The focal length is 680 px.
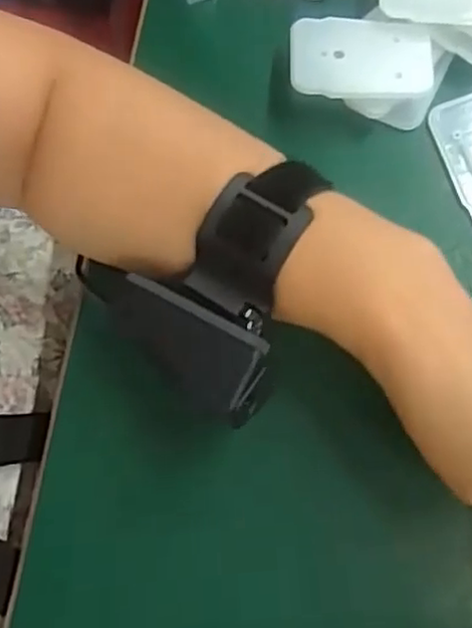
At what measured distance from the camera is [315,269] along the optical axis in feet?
0.79

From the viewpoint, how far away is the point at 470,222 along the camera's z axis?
1.036 feet

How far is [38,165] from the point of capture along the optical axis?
0.27m

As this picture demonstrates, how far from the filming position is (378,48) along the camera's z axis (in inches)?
11.97

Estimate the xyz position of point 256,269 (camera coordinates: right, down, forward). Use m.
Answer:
(0.008, -0.018, 0.249)

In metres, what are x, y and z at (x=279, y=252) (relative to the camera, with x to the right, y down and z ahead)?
(0.016, -0.024, 0.243)

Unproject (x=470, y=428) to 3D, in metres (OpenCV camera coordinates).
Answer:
(0.081, 0.037, 0.238)

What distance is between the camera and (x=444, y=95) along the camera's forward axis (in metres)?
0.32

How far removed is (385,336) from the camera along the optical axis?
240mm

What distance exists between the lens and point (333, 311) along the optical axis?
9.64 inches

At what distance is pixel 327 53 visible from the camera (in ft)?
1.00

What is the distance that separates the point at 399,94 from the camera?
30.4 centimetres
